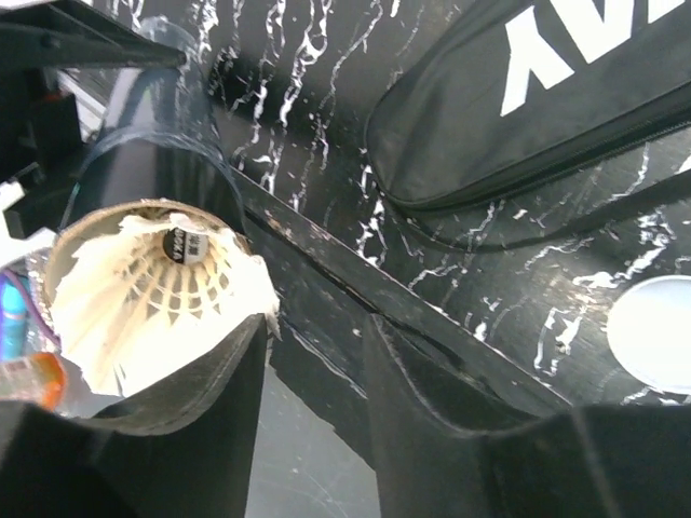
Prompt: Depth-wise, which is further back, the black CROSSWAY bag near x=564, y=97 or the white feather shuttlecock near x=152, y=292? Tell me briefly.
Response: The black CROSSWAY bag, it's more distant.

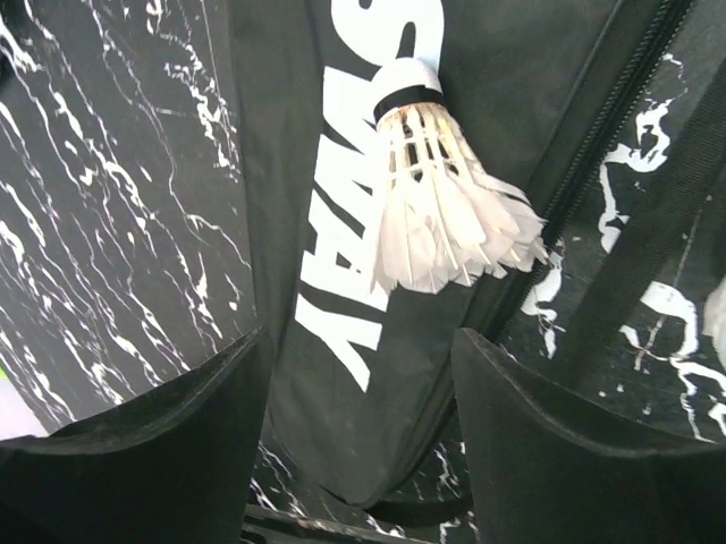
Prompt: Depth-wise, which is further back, the shuttlecock near x=440, y=214 or the spot at pixel x=605, y=162? Tell me briefly.
Response: The spot at pixel x=605, y=162, it's more distant.

